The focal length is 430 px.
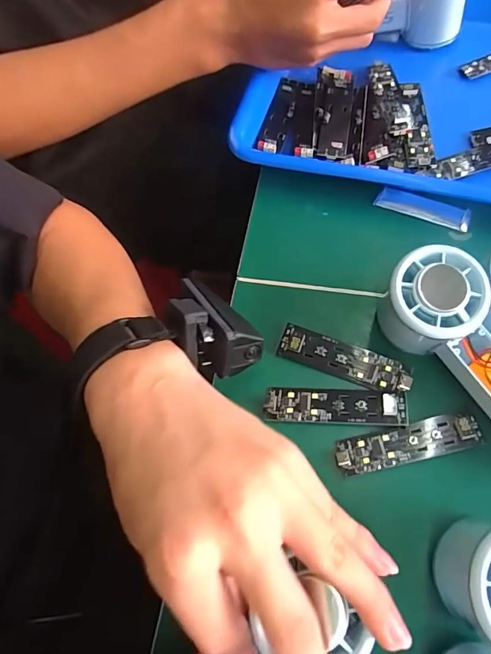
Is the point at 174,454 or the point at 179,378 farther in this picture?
the point at 179,378

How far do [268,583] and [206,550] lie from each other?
0.085ft

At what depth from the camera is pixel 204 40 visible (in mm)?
334

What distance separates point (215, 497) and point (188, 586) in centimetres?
3.1

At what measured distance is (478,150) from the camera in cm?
32.6

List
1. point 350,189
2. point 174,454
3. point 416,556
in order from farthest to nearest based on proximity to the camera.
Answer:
point 350,189
point 416,556
point 174,454

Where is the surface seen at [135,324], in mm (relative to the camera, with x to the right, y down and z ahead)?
(-60, -2, 253)

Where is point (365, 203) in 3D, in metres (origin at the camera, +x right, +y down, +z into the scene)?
(0.099, -0.100, 0.334)

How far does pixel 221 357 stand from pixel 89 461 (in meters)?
0.214

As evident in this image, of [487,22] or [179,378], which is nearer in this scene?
[179,378]

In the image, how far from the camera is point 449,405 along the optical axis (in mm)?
264

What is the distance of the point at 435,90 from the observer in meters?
0.369

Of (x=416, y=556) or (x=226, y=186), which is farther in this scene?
(x=226, y=186)

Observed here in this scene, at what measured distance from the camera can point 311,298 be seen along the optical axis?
314 millimetres

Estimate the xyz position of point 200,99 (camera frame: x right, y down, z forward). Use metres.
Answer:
(-0.040, -0.224, 0.426)

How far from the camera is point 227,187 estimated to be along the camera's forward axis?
1.439 feet

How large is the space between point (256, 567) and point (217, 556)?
15mm

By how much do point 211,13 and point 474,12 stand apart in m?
0.258

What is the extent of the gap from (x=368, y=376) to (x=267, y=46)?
0.871 ft

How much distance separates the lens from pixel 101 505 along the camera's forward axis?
1.271ft

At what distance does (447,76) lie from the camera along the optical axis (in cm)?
36.9

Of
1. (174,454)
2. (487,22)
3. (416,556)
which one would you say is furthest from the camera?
(487,22)

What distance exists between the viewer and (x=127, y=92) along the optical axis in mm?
349
